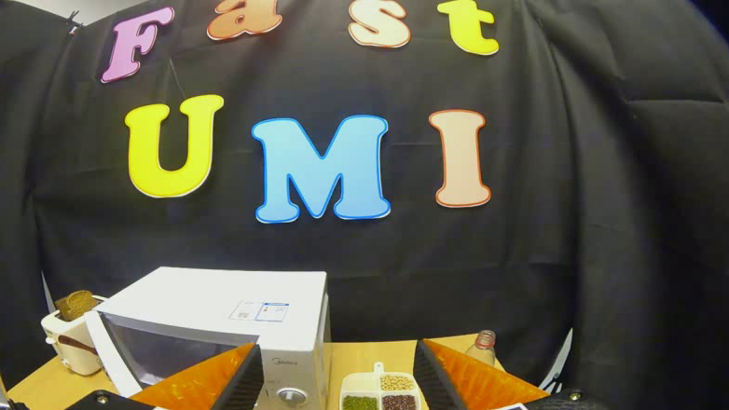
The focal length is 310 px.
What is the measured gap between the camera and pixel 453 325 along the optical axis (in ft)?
2.679

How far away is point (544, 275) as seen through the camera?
2.546ft

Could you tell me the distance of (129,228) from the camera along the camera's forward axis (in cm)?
66.3

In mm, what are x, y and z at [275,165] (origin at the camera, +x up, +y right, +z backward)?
(118, -228, -742)

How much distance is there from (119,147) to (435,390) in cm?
94.7

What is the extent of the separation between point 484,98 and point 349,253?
651 millimetres

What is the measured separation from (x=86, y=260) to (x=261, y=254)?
601 mm

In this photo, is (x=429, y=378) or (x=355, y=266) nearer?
(x=429, y=378)

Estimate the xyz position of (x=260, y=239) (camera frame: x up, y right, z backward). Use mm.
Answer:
(-104, -274, -752)

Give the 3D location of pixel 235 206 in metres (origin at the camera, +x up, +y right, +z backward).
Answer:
(-0.001, -0.339, -0.735)

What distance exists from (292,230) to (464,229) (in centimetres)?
47.5

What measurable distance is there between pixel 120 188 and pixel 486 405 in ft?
3.090

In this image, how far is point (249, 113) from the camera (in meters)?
0.720

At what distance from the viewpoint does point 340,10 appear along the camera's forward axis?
730 millimetres

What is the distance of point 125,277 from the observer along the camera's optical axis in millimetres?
663

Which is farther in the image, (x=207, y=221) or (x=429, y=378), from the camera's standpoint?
(x=207, y=221)

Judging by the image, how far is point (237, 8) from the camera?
0.671 metres

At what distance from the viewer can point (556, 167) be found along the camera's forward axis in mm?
758

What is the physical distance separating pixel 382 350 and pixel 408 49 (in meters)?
0.944

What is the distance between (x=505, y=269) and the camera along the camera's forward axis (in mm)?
816
